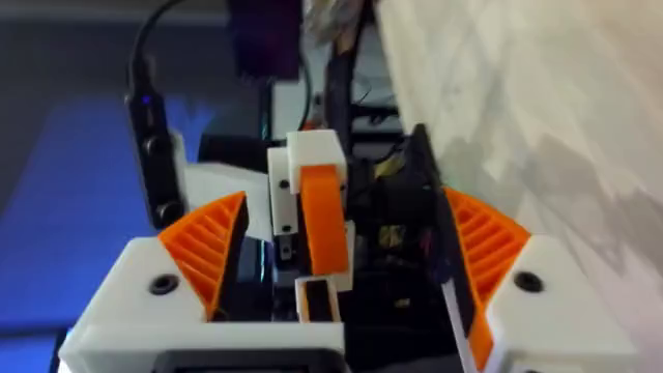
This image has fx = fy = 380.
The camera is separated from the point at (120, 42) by 110in.
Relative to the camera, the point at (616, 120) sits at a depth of 9in.
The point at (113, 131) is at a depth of 101in.
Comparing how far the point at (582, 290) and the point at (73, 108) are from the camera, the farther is the point at (73, 108).
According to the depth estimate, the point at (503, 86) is 13in from the camera.
